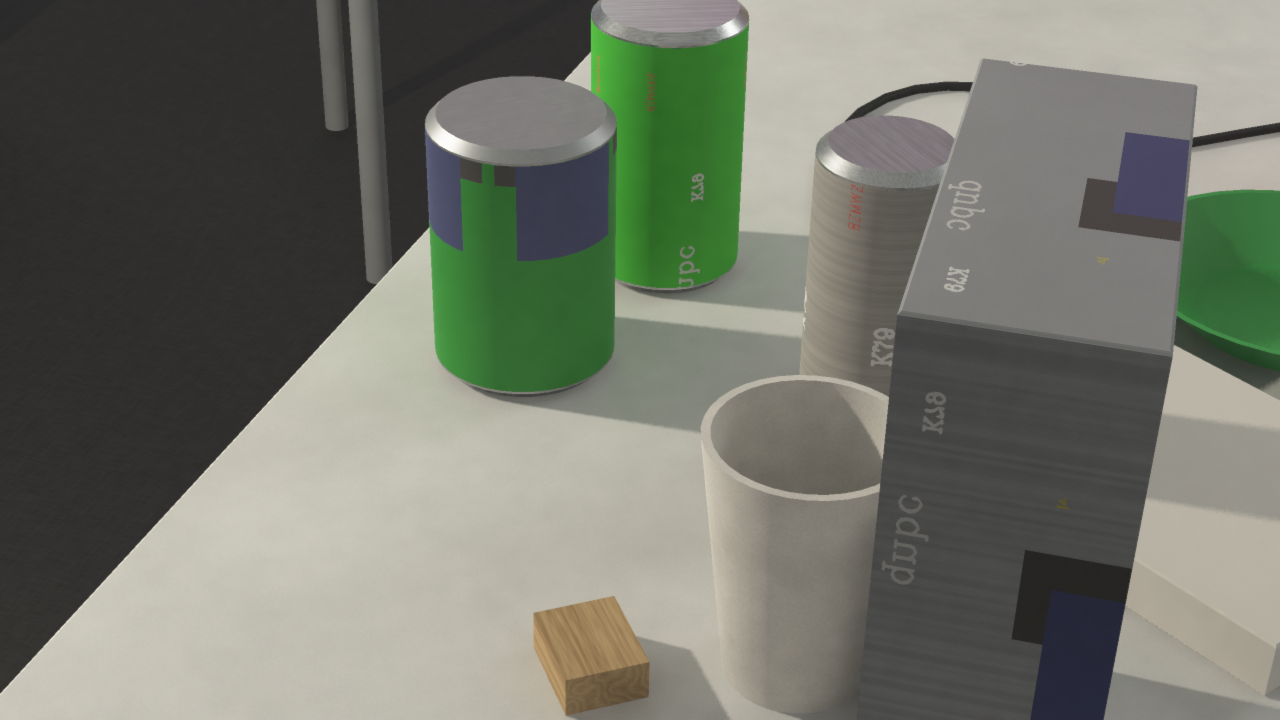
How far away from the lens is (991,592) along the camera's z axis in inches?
18.60

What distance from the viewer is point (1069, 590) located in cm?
46.6

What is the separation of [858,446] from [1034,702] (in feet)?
0.540

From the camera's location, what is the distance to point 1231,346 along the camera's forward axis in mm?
806

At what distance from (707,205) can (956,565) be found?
391mm

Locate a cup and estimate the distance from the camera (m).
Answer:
(793, 540), 0.591 m

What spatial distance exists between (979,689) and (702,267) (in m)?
0.392

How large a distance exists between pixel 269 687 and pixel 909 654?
24.6 cm

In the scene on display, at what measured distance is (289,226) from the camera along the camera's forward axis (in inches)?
86.37

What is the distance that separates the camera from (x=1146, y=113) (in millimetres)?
530

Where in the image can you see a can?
[522,234]

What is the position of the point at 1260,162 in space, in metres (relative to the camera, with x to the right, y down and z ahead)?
(0.309, -0.098, 0.983)

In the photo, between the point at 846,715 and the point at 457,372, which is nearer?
the point at 846,715

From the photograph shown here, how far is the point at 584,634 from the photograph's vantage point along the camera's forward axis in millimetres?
646

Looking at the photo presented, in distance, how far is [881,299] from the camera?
0.692 m

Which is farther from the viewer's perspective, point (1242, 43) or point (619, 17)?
point (1242, 43)

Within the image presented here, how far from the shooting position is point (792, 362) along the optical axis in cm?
81.8

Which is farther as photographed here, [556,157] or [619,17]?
[619,17]

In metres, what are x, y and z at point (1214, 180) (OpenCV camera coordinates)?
(0.281, -0.088, 0.965)
